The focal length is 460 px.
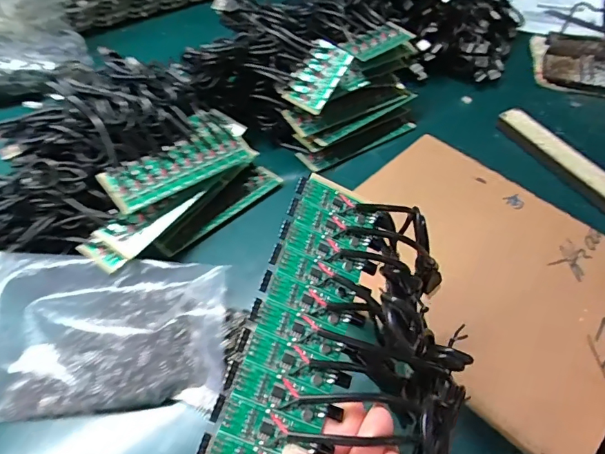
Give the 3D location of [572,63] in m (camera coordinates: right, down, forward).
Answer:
(0.362, -0.220, 0.625)

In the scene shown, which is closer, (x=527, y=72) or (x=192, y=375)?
(x=192, y=375)

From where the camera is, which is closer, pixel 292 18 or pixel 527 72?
pixel 292 18

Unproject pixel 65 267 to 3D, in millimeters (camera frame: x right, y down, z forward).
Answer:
(-190, 32, 365)

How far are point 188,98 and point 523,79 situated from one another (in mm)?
451

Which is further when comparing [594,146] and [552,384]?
[594,146]

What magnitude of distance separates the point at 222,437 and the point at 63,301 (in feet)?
0.813

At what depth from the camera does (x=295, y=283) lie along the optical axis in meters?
0.200

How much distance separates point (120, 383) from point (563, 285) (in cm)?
36.1

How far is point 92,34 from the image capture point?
0.665 m

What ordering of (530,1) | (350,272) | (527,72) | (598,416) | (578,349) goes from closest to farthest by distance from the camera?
(350,272), (598,416), (578,349), (527,72), (530,1)

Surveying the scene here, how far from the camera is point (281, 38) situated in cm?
47.7

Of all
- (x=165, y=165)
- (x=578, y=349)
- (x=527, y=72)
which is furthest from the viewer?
(x=527, y=72)

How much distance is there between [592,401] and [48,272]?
0.415 meters

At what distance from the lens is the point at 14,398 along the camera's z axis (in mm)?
340

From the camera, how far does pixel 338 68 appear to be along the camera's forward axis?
1.544ft

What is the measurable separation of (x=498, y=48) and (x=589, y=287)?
391 mm

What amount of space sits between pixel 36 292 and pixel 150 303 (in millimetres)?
85

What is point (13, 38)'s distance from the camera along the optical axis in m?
0.571

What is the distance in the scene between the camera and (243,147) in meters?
0.462

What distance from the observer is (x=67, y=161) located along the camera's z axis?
15.14 inches

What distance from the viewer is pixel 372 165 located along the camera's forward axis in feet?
1.711

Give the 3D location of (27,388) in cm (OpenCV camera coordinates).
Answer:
(-20.7, 12.1, 34.1)
